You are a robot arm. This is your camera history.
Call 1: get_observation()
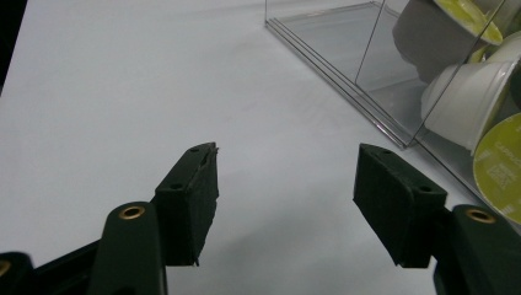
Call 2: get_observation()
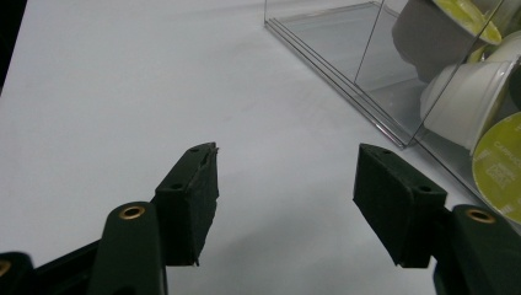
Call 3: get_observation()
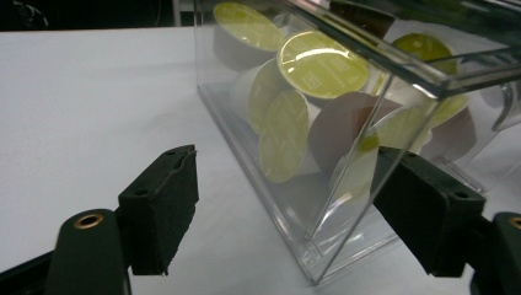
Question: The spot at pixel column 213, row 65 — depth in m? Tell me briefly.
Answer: 0.190 m.

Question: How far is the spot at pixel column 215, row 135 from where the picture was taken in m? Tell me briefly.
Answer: The depth is 0.203 m.

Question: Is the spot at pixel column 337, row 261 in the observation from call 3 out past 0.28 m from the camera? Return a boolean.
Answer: False

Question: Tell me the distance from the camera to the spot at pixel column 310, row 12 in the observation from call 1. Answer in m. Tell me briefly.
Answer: I'd estimate 0.298 m.

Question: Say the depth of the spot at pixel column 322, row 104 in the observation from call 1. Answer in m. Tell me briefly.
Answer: 0.192 m from the camera.

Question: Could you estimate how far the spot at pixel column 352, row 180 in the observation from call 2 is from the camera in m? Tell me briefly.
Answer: 0.150 m or so.

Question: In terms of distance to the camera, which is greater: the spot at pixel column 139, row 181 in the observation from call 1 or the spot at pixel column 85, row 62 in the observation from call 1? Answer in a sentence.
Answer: I think the spot at pixel column 85, row 62 in the observation from call 1.

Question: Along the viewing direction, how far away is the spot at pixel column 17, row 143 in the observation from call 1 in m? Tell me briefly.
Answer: Close to 0.158 m.

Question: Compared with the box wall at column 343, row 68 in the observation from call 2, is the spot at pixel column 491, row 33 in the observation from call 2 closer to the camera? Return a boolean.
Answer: True

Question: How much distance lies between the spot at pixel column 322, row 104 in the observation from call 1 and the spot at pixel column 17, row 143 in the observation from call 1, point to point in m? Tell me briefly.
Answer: Straight line: 0.195 m.

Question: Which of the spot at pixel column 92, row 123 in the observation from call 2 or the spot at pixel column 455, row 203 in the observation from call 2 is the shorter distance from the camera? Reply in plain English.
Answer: Going with the spot at pixel column 455, row 203 in the observation from call 2.

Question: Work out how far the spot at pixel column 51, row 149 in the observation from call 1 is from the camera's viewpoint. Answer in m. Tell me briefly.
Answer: 0.156 m, roughly.

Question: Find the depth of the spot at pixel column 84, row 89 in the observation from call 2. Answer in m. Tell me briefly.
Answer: About 0.195 m.

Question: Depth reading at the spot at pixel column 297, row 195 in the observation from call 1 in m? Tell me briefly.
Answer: I'd say 0.142 m.

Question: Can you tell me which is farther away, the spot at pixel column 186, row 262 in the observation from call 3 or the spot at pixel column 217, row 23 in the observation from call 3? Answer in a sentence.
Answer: The spot at pixel column 217, row 23 in the observation from call 3, it's more distant.

